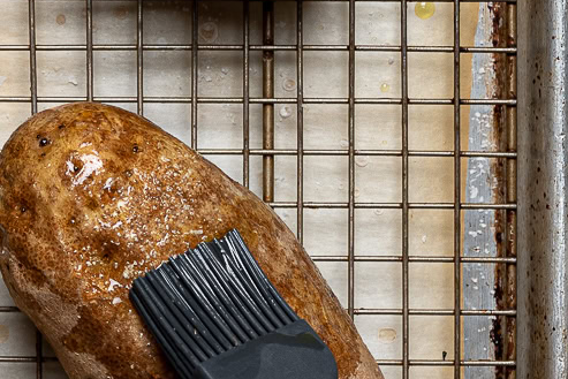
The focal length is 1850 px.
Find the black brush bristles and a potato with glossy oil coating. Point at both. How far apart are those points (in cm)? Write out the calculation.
Black brush bristles: at (207, 302), depth ≈ 44.7 cm
Potato with glossy oil coating: at (123, 230), depth ≈ 45.3 cm
Gap across the image ≈ 2.6 cm
Depth gap = 45.3 - 44.7 = 0.6 cm
Straight-line distance = √(gap across the image² + depth gap²) = √(2.6² + 0.6²) = 2.7 cm
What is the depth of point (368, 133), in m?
0.501
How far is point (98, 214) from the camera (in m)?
0.453
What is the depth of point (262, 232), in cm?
46.7
